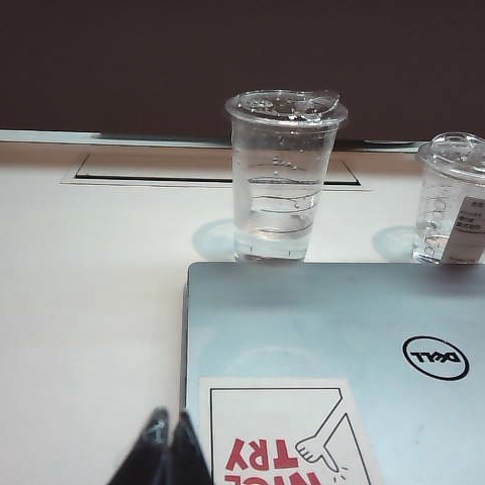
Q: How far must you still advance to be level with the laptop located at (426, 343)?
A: About 7.0 inches along the axis.
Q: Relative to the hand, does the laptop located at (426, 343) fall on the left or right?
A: Looks like right.
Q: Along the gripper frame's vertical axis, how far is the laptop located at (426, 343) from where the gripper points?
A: Shift 5.2 inches down.
